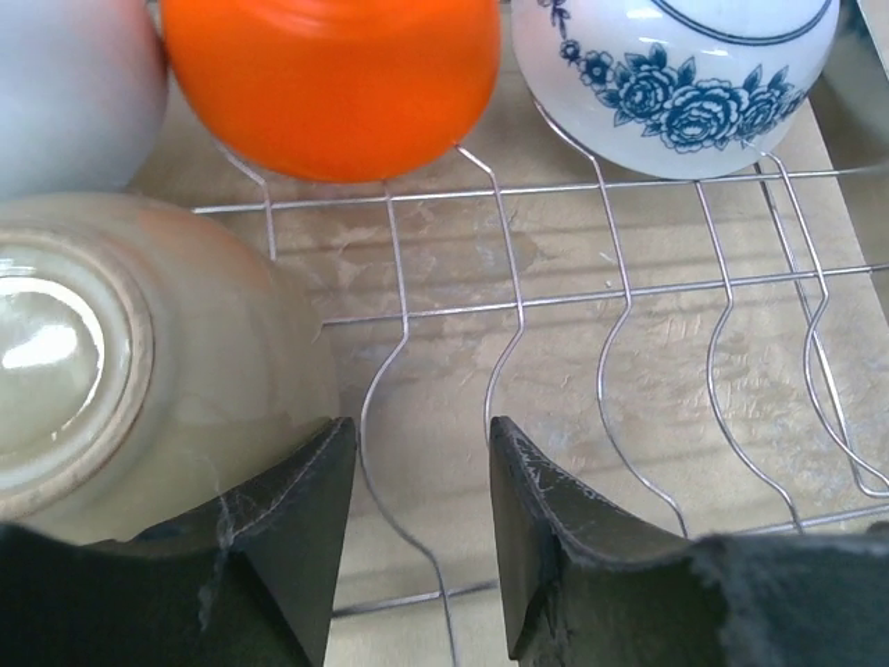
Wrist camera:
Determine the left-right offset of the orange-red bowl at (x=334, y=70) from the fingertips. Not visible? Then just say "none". Left 2.4 cm.
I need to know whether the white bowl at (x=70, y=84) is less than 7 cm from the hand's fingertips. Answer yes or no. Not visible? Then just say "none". No.
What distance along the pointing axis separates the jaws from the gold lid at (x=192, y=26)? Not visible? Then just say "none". none
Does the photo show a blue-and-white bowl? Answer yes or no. Yes.
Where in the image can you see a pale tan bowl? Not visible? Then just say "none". (x=84, y=375)
